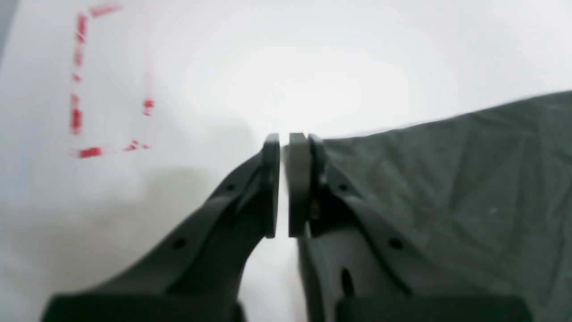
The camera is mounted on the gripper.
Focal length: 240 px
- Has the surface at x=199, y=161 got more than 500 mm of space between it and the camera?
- no
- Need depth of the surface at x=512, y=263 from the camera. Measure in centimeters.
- 14.1 cm
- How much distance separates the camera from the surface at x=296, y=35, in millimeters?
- 205 mm
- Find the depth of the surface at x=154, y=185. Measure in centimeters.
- 20.2 cm
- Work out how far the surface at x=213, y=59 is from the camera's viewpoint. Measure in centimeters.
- 21.8 cm
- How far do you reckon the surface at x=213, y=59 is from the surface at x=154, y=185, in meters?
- 0.121 m
